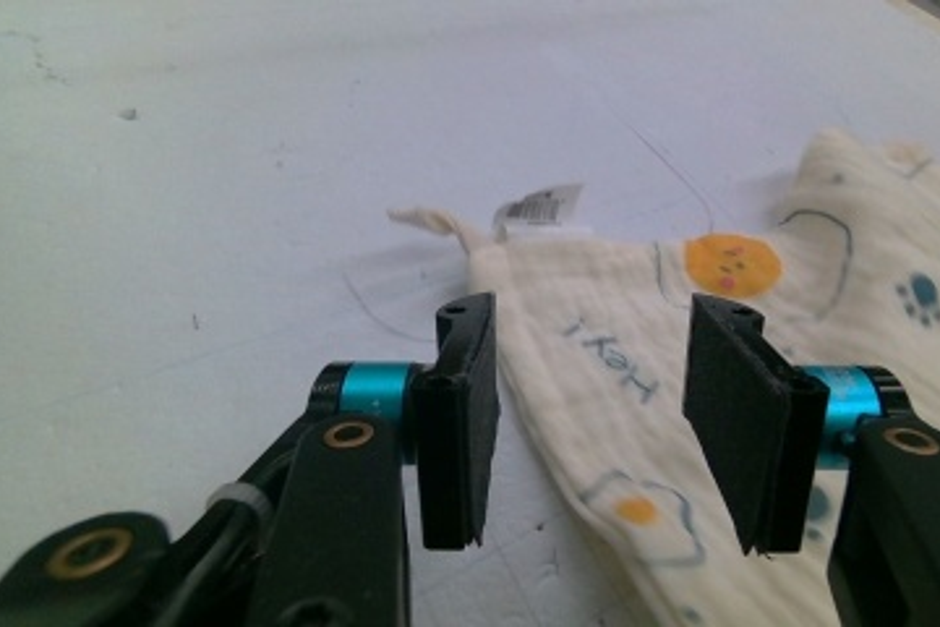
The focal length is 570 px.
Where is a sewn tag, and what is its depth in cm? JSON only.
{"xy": [539, 215], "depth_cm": 21.0}
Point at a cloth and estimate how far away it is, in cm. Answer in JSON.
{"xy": [902, 280], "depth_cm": 20.7}
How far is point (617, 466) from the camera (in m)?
0.155
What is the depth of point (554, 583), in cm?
13.4
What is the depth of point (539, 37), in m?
0.299
